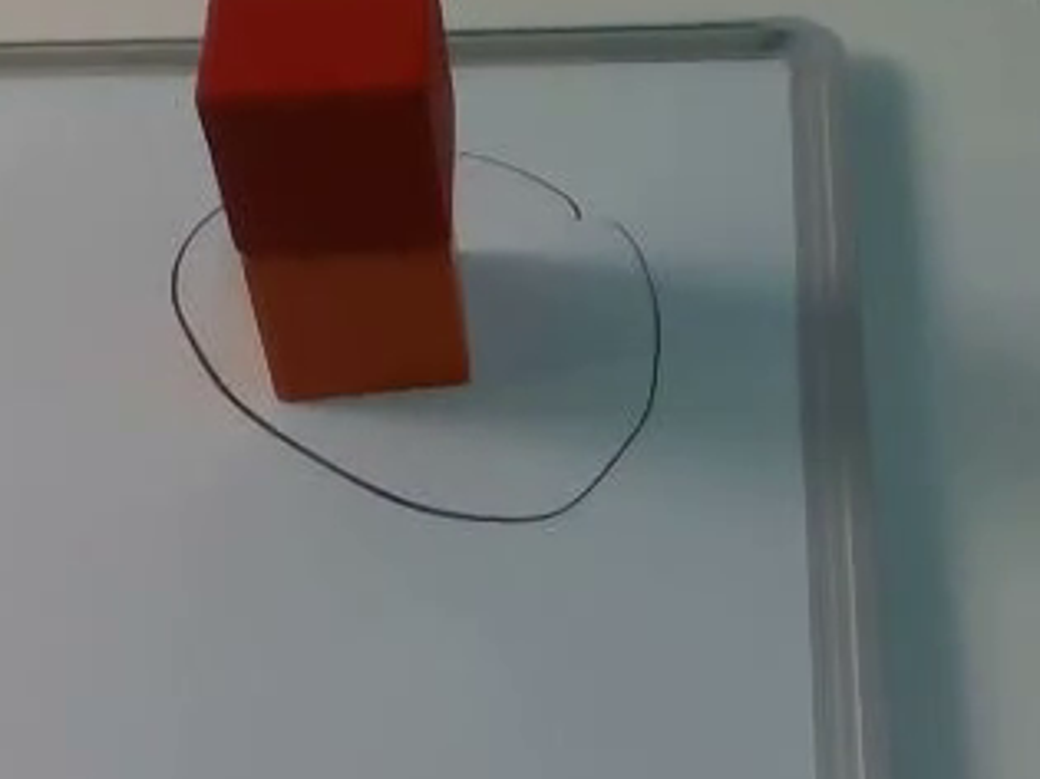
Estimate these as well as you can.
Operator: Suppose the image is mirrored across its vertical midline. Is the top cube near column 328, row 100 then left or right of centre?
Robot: right
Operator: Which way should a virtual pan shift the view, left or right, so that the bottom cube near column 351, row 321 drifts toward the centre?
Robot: left
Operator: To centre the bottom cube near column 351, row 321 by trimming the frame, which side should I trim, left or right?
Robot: right
